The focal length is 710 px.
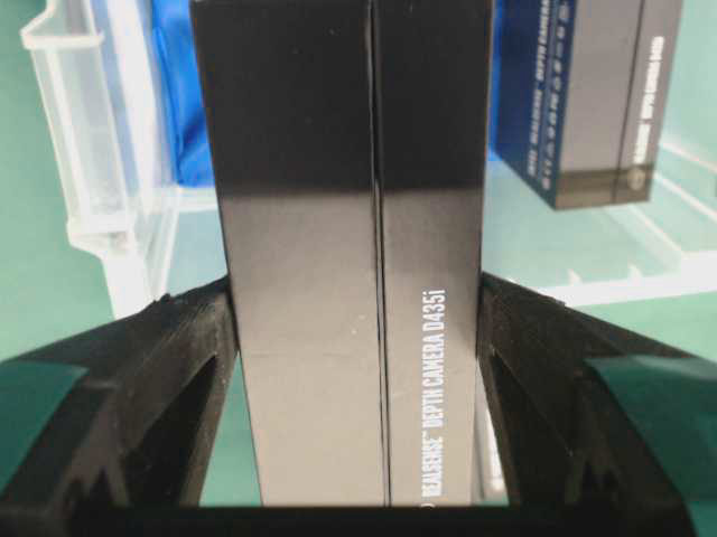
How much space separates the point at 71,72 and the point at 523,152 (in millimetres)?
244

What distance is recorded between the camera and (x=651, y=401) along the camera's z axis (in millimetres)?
90

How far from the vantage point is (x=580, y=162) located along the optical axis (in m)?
0.360

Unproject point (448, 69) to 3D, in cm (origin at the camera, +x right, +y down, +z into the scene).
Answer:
(1.9, -3.6, 13.4)

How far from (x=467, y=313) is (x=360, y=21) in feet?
0.217

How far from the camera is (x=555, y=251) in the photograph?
39.8 centimetres

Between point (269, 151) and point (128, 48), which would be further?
point (128, 48)

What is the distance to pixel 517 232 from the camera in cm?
41.5

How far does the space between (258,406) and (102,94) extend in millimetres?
143

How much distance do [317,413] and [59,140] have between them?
0.518 ft

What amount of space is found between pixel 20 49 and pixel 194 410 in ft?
1.060

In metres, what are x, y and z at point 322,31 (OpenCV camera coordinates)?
(-0.005, -0.042, 0.130)

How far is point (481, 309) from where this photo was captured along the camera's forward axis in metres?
0.152

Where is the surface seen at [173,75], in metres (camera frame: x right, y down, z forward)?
(-0.091, -0.098, 0.373)

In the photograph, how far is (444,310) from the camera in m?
0.157

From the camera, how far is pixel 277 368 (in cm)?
16.1

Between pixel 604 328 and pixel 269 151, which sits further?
pixel 269 151

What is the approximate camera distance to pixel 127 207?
10.68 inches

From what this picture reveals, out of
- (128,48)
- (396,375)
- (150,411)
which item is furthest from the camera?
(128,48)

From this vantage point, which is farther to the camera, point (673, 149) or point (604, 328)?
point (673, 149)

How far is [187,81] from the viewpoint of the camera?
379 mm

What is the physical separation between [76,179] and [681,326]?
19.52 inches

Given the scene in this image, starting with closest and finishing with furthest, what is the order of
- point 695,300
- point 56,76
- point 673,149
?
point 56,76
point 673,149
point 695,300
